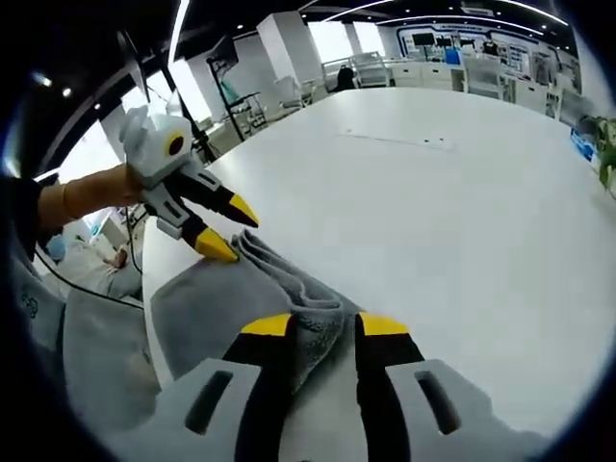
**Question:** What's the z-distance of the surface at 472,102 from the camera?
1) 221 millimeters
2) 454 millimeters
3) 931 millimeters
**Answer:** 2

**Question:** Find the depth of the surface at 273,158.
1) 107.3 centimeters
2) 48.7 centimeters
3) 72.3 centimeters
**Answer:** 2

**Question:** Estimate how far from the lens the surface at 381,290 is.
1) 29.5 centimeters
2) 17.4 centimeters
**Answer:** 2

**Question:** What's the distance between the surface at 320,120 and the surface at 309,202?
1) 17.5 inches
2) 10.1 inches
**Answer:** 1

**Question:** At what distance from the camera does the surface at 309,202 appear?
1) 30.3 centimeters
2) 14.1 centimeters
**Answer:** 1

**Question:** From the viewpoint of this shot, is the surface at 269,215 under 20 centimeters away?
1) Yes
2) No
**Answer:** 2

